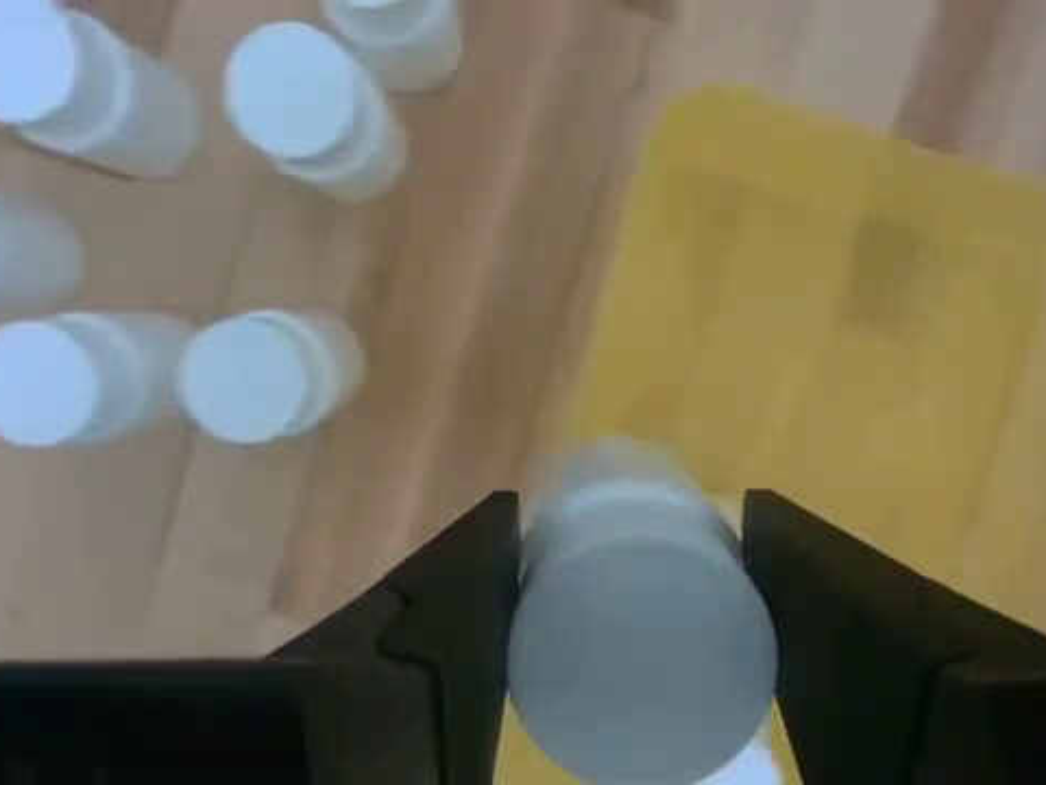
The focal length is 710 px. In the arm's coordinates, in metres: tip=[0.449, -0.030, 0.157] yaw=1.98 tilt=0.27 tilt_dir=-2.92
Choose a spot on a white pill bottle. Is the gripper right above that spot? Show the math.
White pill bottle: at (641, 622)
Where the gripper would land: (634, 516)
Offset right in the picture ≈ -0.002 m
Offset up in the picture ≈ -0.007 m
Picture right, in the arm's axes = (cos(yaw), sin(yaw)) = (cos(1.98), sin(1.98)) = (-0.398, 0.917)
Picture up, in the arm's axes = (-sin(yaw), cos(yaw)) = (-0.917, -0.398)
Move = offset right × picture right + offset up × picture up = -0.002 × (-0.398, 0.917) + (-0.007) × (-0.917, -0.398) = (0.007, 0.001) m
New position = tip + move = (0.449, -0.030) + (0.007, 0.001) = (0.456, -0.029) m
Length of the move = √(0.007² + 0.001²) = 0.007 m
Lined up (within 0.02 m)? 0.007 < 0.02, so yes
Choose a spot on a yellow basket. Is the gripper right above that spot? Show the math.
Yellow basket: at (935, 347)
Where the gripper would land: (634, 516)
Offset right in the picture ≈ 0.146 m
Offset up in the picture ≈ 0.022 m
Picture right, in the arm's axes = (cos(yaw), sin(yaw)) = (cos(1.98), sin(1.98)) = (-0.398, 0.917)
Picture up, in the arm's axes = (-sin(yaw), cos(yaw)) = (-0.917, -0.398)
Move = offset right × picture right + offset up × picture up = 0.146 × (-0.398, 0.917) + 0.022 × (-0.917, -0.398) = (-0.078, 0.125) m
New position = tip + move = (0.449, -0.030) + (-0.078, 0.125) = (0.371, 0.095) m
Length of the move = √((-0.078)² + 0.125²) = 0.147 m
Lined up (within 0.02 m)? 0.147 ≥ 0.02, so no
